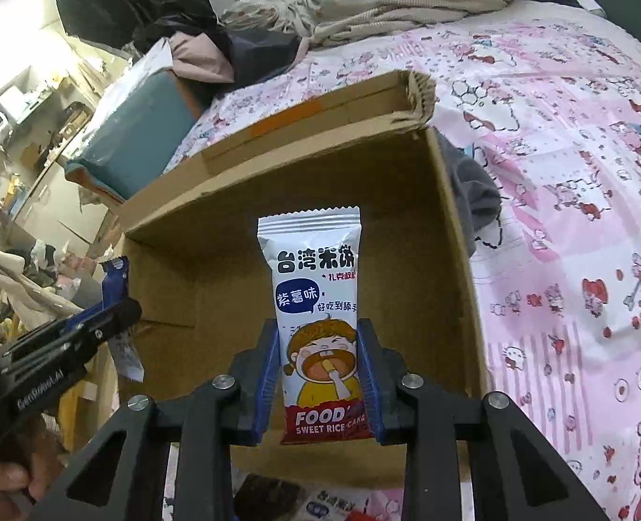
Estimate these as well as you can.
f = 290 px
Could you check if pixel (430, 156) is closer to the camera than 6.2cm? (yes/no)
No.
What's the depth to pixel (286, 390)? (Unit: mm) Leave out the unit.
107
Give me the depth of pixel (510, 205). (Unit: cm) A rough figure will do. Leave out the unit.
23
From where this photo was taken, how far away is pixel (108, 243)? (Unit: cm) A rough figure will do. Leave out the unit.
187
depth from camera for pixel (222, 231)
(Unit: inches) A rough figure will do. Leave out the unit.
10
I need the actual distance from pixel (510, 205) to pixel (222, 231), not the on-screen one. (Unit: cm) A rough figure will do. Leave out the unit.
27
